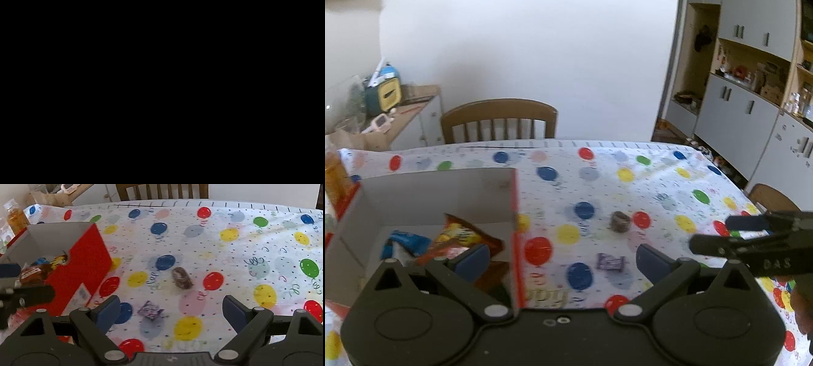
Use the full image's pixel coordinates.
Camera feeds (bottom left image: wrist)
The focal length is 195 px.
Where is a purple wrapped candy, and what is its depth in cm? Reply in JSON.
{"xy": [151, 310], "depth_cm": 29.6}
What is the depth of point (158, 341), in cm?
26.0
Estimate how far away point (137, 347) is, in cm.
25.6
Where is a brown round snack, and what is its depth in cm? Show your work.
Pixel: (182, 278)
Edges: (175, 267), (187, 289)
Apparent size = sqrt((187 - 175)^2 + (289 - 267)^2) = 25 px
True size ≈ 4.2 cm
Distance from the camera = focal length * true size / apparent size = 195 * 4.2 / 25 = 32.8 cm
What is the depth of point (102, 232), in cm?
51.3
